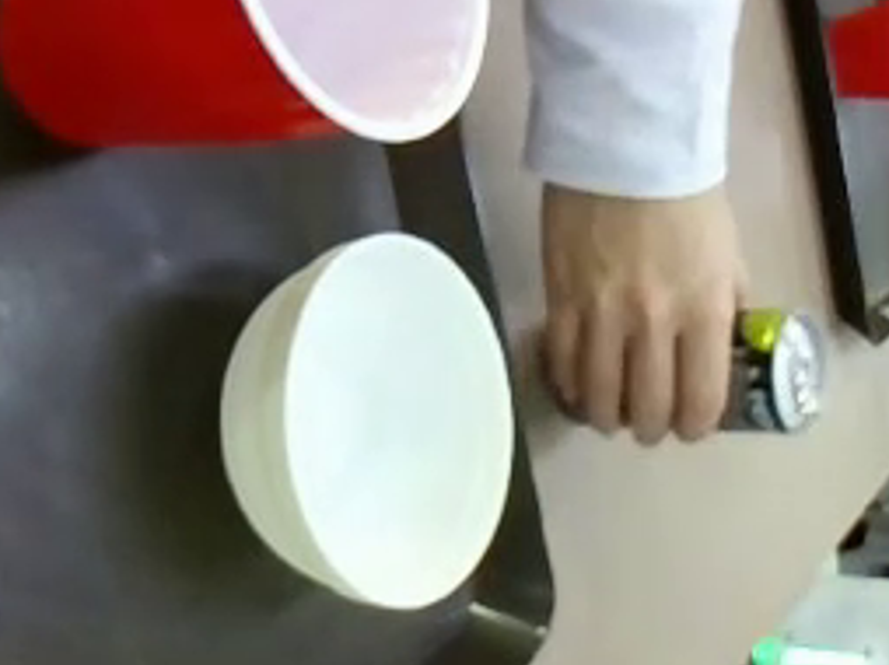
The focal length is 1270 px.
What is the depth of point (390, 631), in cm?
45.2
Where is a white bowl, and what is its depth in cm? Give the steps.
Position in the image: (369, 418)
Opposite edges: (367, 236), (367, 603)
Size in the image = 603 − 236 = 367 px
Real size ≈ 10.5 cm
Depth = focal length × real size / size in the image = 1270 × 10.5 / 367 = 36.3 cm
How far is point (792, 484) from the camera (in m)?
0.818
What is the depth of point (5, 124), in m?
0.320
